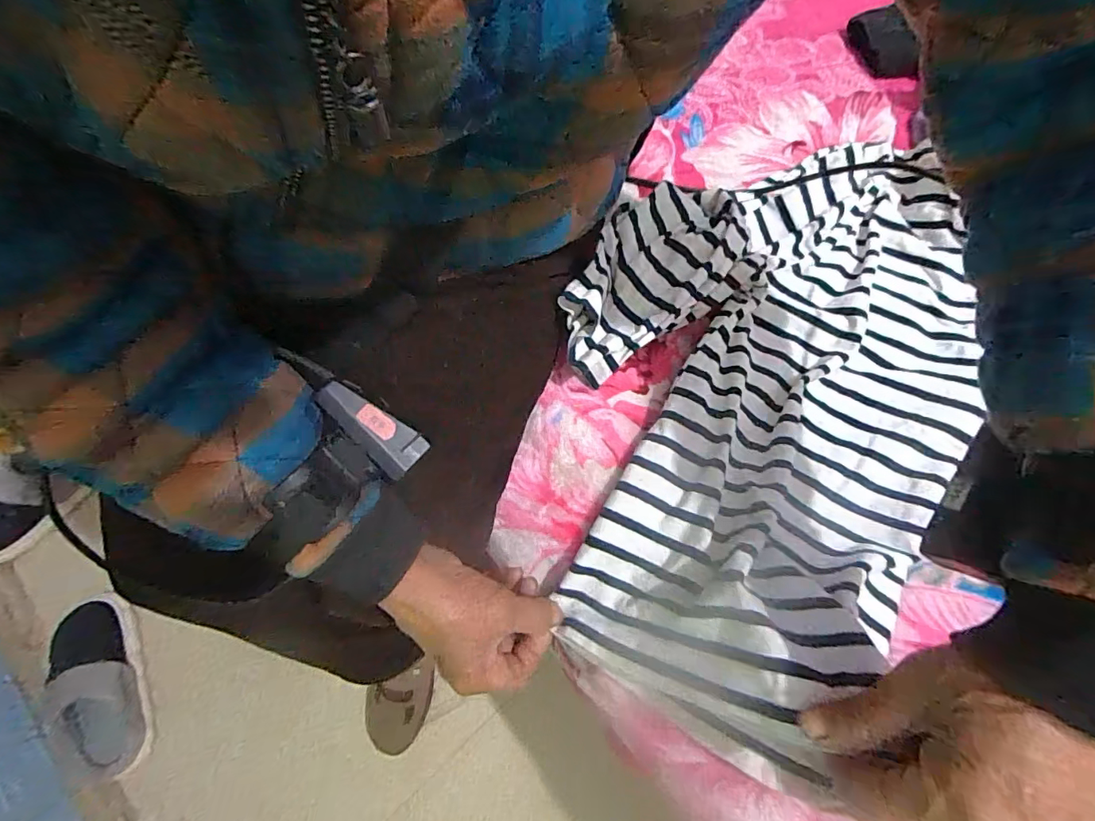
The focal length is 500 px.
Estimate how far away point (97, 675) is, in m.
0.658
